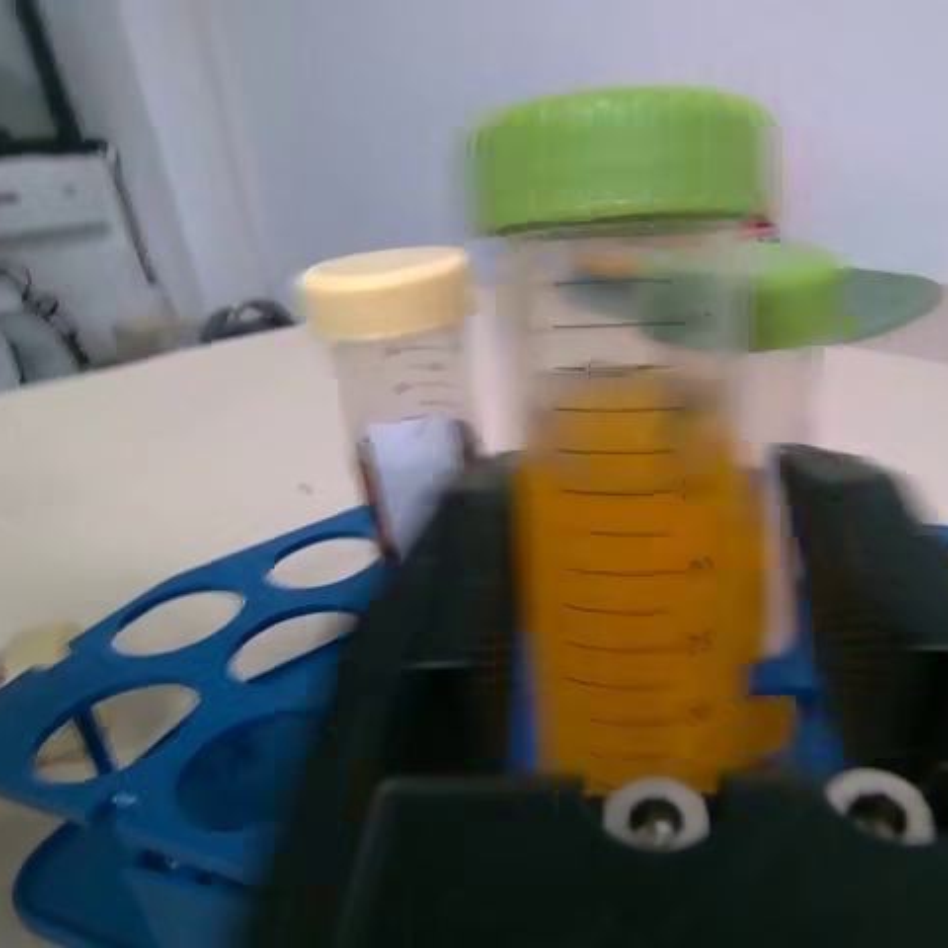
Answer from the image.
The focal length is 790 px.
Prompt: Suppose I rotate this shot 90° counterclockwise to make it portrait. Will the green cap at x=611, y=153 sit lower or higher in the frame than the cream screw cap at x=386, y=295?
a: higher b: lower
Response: a

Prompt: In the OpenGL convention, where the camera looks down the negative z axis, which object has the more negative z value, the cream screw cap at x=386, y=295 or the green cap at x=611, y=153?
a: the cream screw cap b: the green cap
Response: a

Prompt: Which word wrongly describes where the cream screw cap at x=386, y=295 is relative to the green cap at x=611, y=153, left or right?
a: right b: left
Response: a

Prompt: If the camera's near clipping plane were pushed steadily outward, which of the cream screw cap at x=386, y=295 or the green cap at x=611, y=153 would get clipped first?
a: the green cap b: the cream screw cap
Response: a

